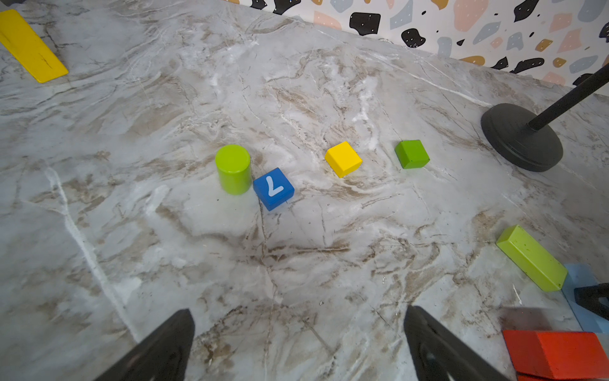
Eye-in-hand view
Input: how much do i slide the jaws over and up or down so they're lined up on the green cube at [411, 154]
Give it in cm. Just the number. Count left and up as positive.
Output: [-13.6, +1.8]
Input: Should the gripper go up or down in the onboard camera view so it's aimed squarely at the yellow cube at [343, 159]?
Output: up
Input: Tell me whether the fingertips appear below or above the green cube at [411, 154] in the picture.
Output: below
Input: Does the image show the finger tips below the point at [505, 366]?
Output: no
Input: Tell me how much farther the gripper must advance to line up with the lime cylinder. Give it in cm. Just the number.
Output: 11.5
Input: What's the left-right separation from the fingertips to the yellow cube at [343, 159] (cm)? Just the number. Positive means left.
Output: -5.0
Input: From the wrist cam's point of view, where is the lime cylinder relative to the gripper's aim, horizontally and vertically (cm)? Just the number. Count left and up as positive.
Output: [+5.6, +2.8]
